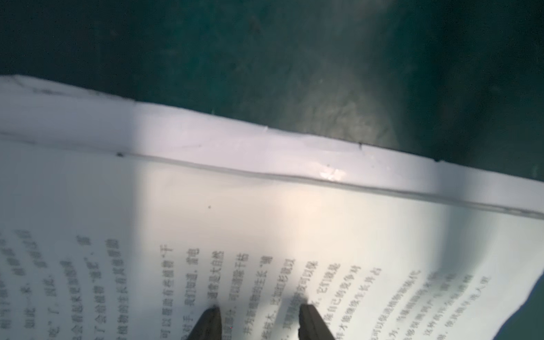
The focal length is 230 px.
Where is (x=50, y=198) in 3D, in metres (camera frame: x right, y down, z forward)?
(-0.070, 0.008, 0.070)

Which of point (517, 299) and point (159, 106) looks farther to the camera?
point (517, 299)

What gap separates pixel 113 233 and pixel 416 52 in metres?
0.11

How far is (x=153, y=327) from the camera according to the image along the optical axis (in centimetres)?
9.2

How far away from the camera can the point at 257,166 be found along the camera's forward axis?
0.08 metres

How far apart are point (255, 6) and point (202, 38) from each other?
17mm

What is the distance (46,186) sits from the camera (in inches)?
2.71

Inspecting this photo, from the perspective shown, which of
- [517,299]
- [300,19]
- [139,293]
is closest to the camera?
[300,19]

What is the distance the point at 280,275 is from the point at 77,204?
7.3 centimetres

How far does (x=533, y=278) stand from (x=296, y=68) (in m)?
0.13

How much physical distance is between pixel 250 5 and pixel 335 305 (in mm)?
105

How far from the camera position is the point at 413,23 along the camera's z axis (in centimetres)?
6.8

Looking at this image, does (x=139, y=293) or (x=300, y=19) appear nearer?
(x=300, y=19)

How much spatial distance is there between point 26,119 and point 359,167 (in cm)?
10.3

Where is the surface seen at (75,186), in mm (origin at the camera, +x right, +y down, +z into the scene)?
(-61, 5, 70)

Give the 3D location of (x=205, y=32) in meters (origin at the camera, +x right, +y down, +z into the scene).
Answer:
(-0.018, -0.036, 0.063)

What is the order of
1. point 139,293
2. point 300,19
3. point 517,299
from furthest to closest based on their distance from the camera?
point 517,299 > point 139,293 > point 300,19

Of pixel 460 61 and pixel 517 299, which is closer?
pixel 460 61

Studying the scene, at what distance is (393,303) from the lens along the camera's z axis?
0.10 m

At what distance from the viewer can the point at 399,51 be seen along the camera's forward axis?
7.1 centimetres

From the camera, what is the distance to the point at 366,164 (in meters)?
0.08

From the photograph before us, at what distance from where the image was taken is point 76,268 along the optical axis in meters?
0.08

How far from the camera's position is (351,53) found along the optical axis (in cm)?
6.9
